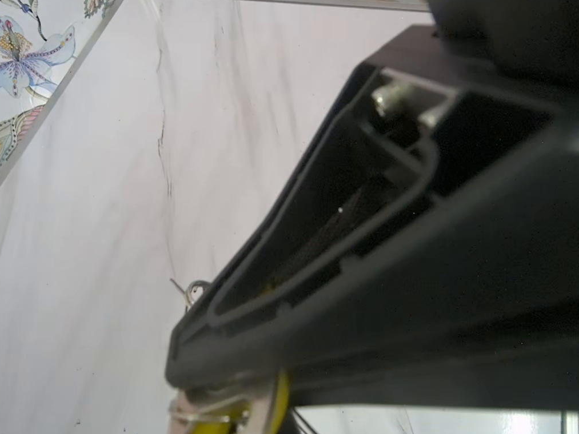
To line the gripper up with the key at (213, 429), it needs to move 0.7 cm to the left.
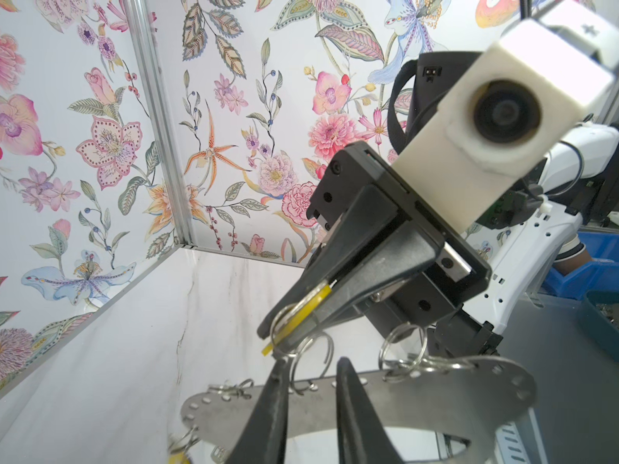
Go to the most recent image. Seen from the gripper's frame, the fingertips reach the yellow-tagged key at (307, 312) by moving 0.1 cm to the left, 1.9 cm up and 1.1 cm forward.
